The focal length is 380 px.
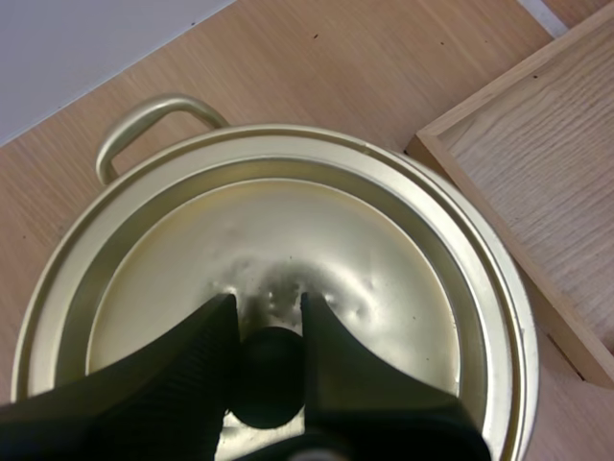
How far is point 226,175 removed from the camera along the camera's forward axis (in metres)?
0.142

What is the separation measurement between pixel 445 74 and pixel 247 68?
125 millimetres

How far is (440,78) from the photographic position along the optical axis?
9.11 inches

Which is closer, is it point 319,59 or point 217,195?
point 217,195

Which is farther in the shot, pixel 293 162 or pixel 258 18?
pixel 258 18

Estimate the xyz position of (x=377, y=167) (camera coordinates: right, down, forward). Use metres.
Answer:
(0.025, -0.024, 0.144)

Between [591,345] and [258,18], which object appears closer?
[591,345]

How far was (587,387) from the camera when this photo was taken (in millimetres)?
198

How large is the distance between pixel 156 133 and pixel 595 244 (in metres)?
0.261

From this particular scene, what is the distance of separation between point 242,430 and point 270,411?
0.041 feet

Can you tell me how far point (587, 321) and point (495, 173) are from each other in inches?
3.63

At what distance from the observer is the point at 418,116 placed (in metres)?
0.227

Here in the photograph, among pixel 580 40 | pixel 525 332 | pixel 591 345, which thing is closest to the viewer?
pixel 525 332

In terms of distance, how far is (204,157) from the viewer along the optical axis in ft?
0.456

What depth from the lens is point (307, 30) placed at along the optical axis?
0.239 meters

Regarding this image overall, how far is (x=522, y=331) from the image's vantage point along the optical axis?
13.8 cm

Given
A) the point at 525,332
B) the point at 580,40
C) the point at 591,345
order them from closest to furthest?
the point at 525,332 → the point at 591,345 → the point at 580,40

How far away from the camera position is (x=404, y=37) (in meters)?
0.237

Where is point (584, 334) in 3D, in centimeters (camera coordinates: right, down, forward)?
(13.2, 5.2, 18.0)

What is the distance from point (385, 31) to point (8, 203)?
255 mm

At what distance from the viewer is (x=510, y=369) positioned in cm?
13.5

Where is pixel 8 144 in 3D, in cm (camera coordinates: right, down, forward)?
(-18.9, -5.2, 22.8)
